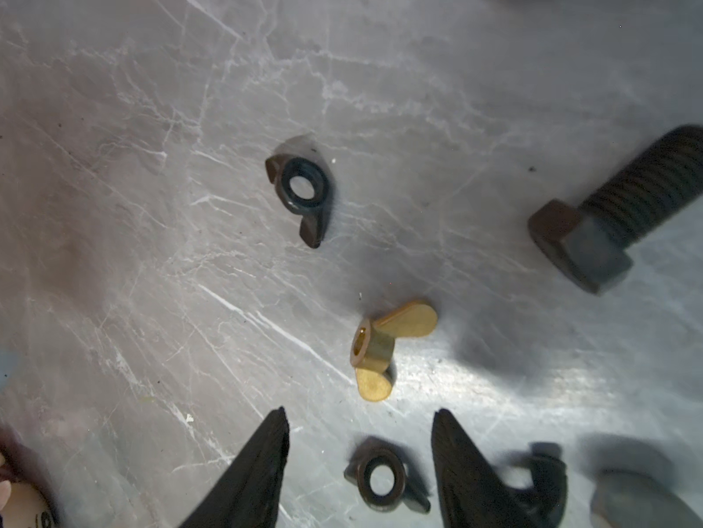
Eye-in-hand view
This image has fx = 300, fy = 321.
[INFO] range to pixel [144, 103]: 155 mm.
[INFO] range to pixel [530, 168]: 90 mm.
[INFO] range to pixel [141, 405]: 221 mm.
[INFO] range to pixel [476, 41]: 89 mm.
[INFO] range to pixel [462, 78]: 93 mm.
